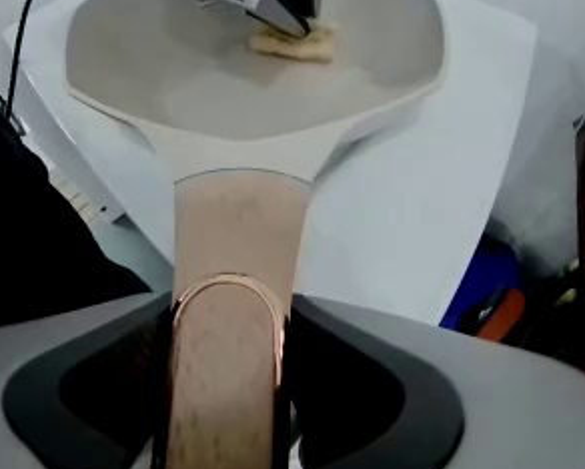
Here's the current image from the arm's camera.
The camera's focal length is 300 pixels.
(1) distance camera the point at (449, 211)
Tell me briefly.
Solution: I'd estimate 0.165m.
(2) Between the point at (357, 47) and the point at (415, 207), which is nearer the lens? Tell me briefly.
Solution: The point at (415, 207) is nearer the lens.
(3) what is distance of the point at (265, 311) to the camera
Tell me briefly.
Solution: The depth is 0.102m.
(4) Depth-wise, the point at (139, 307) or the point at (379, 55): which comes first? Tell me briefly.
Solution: The point at (139, 307) is nearer the lens.
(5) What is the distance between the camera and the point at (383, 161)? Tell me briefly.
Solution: It's 0.180m away.
